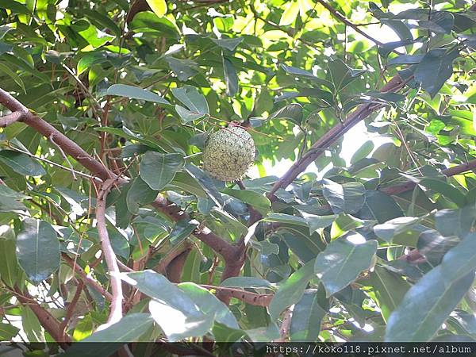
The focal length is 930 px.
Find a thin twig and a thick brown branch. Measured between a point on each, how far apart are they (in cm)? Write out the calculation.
Thin twig: pixel (71, 308), depth ≈ 182.3 cm
Thick brown branch: pixel (109, 257), depth ≈ 130.4 cm
Gap in the image plane ≈ 20.3 cm
Depth gap = 182.3 − 130.4 = 51.9 cm
Total distance = √(gap in the image plane² + depth gap²) = √(20.3² + 51.9²) = 55.7 cm
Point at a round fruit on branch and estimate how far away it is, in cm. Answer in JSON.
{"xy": [228, 153], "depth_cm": 176.6}
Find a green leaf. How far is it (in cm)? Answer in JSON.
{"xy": [170, 306], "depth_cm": 116.1}
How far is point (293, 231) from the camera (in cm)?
166.4
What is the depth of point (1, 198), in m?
1.51
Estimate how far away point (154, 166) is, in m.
1.55
